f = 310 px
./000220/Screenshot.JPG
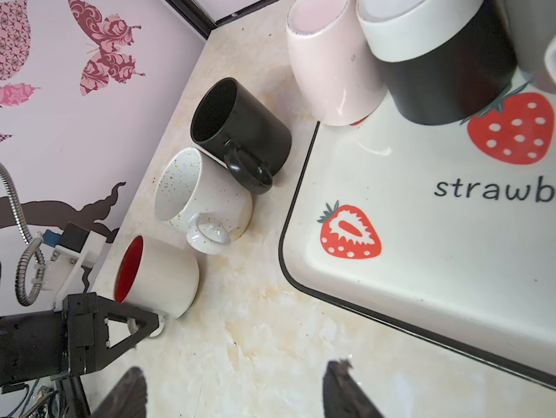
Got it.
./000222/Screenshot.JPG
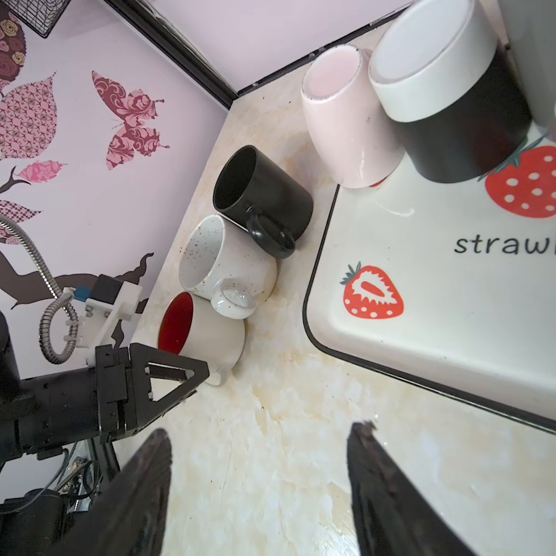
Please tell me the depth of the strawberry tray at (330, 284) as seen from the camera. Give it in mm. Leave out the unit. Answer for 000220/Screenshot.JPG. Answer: 276
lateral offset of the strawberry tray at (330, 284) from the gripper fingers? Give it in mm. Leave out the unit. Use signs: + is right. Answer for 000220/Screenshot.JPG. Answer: +89
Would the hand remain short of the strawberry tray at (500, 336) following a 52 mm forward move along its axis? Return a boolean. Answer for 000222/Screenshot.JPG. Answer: True
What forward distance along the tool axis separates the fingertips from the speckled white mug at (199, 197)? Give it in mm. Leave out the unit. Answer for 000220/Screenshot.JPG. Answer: 231
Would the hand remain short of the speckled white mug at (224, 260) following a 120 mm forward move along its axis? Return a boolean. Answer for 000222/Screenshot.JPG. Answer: True
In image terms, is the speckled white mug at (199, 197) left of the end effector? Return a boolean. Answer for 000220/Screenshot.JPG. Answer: True
